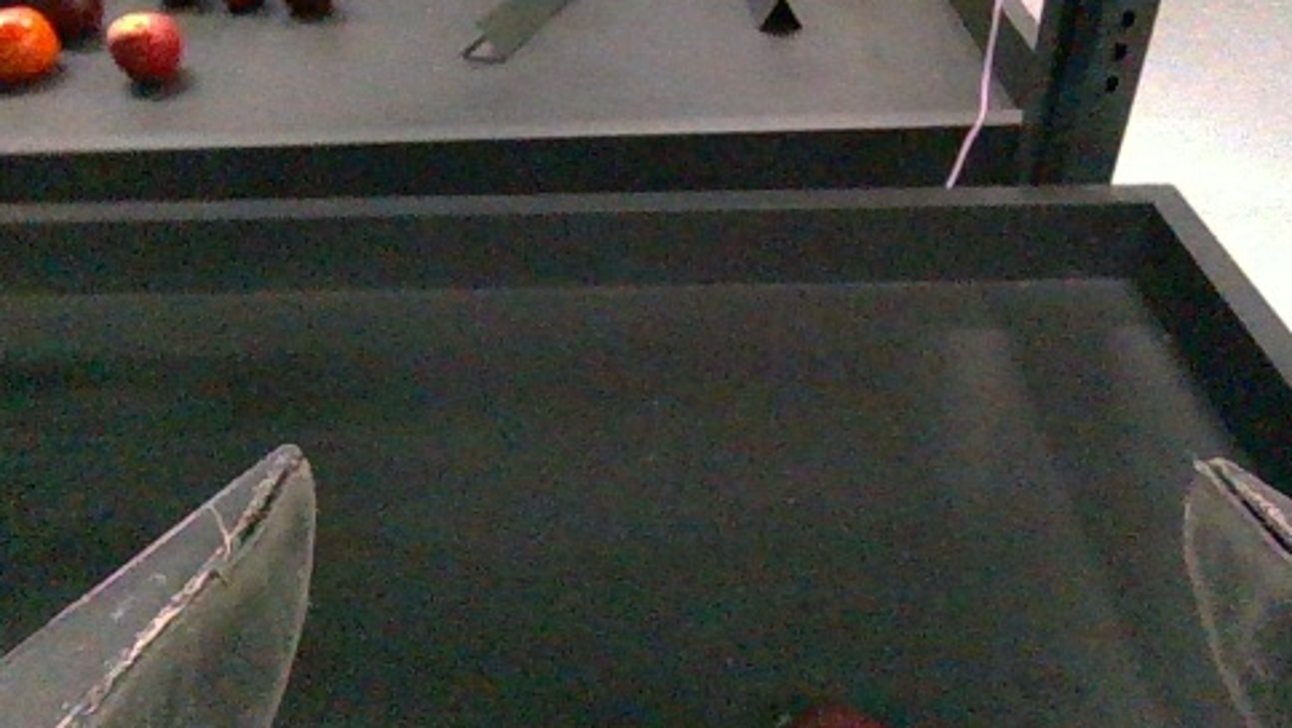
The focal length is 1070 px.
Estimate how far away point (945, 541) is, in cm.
60.5
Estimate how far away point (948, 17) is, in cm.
124.7
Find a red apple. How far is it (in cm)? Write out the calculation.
Pixel: (145, 44)
Edges: (108, 46), (183, 46)
Apparent size = 183 - 108 = 75 px
Actual size ≈ 7.6 cm
Depth = focal length × actual size / apparent size = 1070 × 7.6 / 75 = 108.4 cm
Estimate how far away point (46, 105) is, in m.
1.116
